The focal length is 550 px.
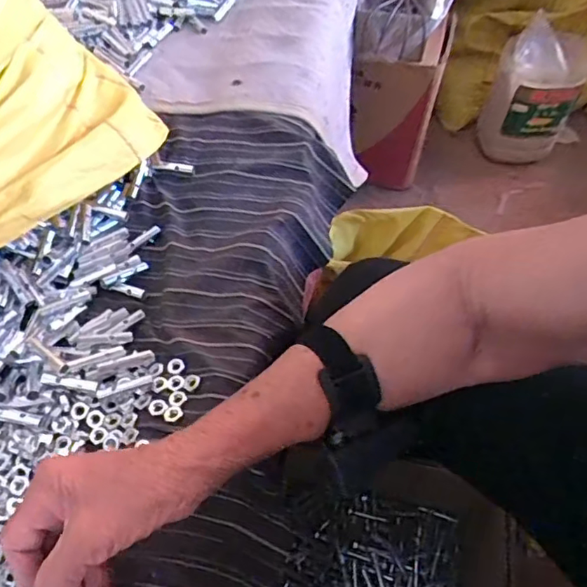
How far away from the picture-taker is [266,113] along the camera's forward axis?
624mm

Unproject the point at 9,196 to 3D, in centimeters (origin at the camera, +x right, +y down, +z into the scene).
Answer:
(-23.9, -8.2, 46.3)

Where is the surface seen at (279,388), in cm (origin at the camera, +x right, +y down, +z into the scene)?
(-0.9, 5.9, 33.9)

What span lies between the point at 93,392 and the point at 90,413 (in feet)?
0.055

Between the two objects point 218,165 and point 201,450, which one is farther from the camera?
point 218,165

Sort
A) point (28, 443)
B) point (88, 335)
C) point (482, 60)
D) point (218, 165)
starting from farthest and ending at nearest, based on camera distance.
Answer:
point (482, 60) > point (218, 165) > point (88, 335) > point (28, 443)

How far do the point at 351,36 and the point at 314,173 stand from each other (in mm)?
446

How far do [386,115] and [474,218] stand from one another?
1.073 feet

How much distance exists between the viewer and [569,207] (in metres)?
1.268

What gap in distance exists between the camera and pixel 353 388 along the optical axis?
1.175 ft

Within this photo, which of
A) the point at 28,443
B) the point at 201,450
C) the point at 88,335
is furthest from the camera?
the point at 88,335

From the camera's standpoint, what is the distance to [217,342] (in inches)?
17.94

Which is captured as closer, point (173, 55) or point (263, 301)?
point (263, 301)

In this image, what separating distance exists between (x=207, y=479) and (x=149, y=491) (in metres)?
0.034

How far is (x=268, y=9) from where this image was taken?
760 mm

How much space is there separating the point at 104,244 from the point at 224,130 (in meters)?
0.199

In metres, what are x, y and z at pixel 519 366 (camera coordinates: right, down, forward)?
(0.158, 0.051, 0.391)

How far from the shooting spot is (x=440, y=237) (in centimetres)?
85.2

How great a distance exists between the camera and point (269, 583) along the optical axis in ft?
2.387

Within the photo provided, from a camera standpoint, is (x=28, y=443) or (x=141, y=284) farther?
(x=141, y=284)

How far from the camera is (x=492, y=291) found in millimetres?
355

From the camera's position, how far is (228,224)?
0.531m

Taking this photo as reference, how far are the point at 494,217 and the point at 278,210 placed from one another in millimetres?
807
